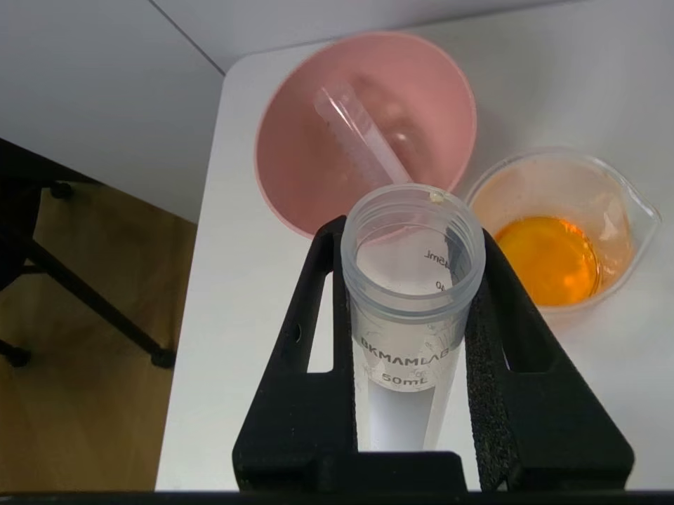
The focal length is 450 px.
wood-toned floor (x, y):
x=59, y=392
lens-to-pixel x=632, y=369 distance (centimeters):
26.8
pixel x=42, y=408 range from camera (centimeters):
151.0
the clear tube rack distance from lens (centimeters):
no clear tube rack in view
